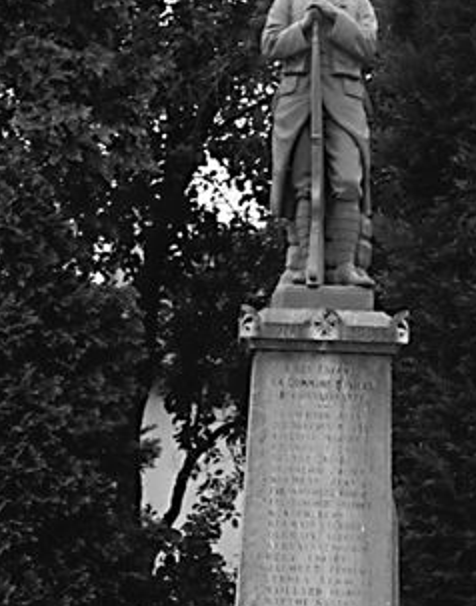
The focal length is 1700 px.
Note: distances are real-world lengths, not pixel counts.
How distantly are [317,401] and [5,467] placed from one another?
267cm

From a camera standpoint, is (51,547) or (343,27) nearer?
(343,27)

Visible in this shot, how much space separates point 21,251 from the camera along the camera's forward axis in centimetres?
1129

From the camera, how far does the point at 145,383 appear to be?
13676 millimetres

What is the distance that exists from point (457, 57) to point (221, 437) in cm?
430

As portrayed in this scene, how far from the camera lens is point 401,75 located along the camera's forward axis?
11.5 meters

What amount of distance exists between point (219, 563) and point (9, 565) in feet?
8.54

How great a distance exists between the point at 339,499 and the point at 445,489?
77.8 inches

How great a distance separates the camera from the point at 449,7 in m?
11.4

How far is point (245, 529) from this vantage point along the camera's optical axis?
900cm

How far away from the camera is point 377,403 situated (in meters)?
9.08

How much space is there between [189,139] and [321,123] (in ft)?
15.2

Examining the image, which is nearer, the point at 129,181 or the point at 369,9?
the point at 369,9

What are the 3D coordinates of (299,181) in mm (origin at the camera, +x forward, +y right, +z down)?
(9521, 339, -674)

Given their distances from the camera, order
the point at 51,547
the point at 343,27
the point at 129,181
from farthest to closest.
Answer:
the point at 129,181
the point at 51,547
the point at 343,27

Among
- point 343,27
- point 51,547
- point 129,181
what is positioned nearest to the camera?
point 343,27

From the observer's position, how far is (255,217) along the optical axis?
46.5ft

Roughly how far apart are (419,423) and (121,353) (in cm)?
209

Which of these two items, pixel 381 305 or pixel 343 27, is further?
pixel 381 305

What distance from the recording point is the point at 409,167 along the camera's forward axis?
11607mm

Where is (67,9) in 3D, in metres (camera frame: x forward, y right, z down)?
(11.93, -1.17, -2.01)

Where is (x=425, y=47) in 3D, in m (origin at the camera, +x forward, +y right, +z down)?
(11.54, 1.25, -1.71)

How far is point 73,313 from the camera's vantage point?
11.4 meters
